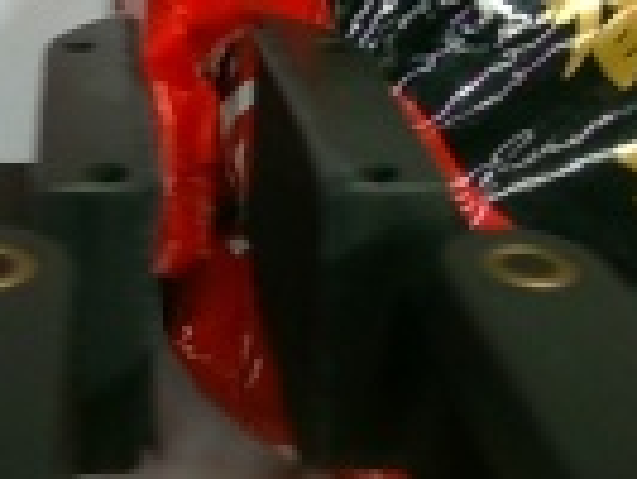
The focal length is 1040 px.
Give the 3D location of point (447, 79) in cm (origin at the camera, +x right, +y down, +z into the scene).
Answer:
(1.3, -1.7, 11.4)

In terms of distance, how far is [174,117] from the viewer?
9.4 cm

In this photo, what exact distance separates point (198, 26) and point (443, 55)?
0.031 meters

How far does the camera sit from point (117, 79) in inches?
3.59

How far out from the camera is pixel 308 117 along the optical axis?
0.273 feet

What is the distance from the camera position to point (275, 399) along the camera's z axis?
0.094 metres

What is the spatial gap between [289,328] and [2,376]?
0.091 feet

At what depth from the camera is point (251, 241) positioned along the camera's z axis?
0.304 feet

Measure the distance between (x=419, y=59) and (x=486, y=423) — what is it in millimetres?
54

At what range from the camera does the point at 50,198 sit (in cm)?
7.6

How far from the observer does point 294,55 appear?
0.302 ft

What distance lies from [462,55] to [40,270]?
5.9cm

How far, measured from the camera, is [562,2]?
0.401ft

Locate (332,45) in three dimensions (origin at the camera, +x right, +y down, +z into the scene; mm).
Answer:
(1, -18, 95)

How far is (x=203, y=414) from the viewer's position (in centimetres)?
11.5

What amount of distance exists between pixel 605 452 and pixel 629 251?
6.2 centimetres

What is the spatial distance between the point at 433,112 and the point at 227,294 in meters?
0.033

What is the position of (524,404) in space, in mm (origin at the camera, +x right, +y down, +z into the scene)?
(11, 9, 64)
